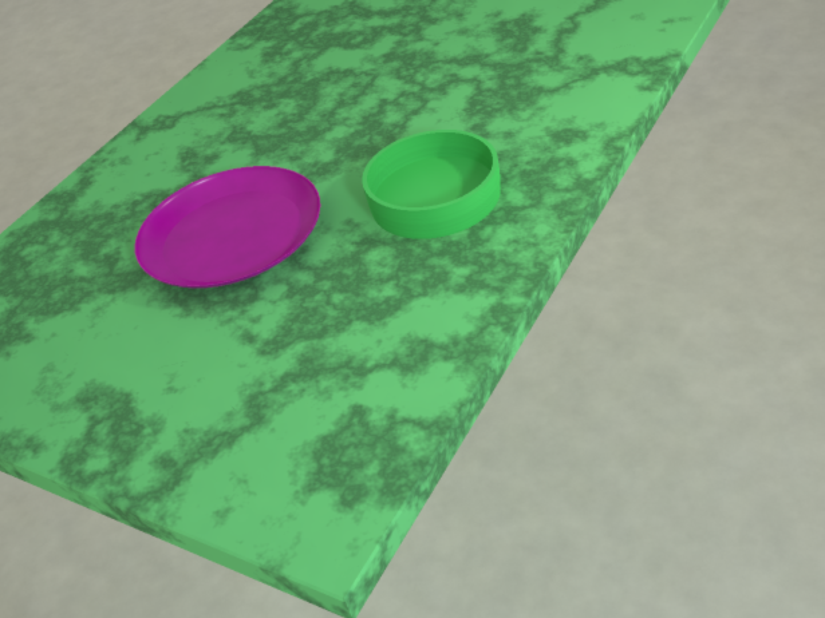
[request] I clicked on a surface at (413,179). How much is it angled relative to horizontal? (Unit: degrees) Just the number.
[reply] 0
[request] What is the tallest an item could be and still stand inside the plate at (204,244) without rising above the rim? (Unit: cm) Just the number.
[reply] 1.6
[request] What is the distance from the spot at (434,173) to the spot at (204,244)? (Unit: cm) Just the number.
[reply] 25.2
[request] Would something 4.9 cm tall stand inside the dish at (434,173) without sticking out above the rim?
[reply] No
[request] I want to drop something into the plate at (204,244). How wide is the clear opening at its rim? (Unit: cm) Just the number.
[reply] 19.6
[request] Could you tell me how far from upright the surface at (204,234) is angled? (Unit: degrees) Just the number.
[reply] 90
